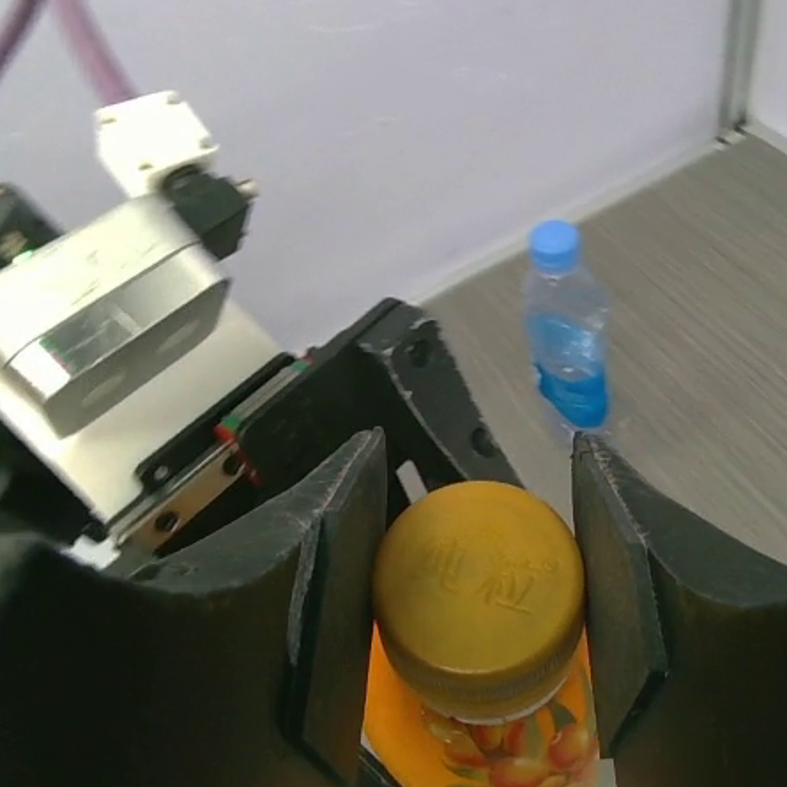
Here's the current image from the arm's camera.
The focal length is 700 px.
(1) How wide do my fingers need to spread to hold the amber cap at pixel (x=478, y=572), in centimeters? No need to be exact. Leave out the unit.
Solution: 4
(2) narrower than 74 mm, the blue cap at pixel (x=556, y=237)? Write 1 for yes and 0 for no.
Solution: 1
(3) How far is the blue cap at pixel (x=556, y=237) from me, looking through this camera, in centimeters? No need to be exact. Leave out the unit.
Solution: 44
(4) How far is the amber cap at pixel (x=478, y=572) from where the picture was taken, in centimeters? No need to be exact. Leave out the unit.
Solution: 12
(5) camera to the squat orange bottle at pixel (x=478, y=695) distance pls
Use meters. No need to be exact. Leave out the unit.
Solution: 0.11
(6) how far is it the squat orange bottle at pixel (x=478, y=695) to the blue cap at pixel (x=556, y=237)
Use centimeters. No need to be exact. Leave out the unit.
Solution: 36
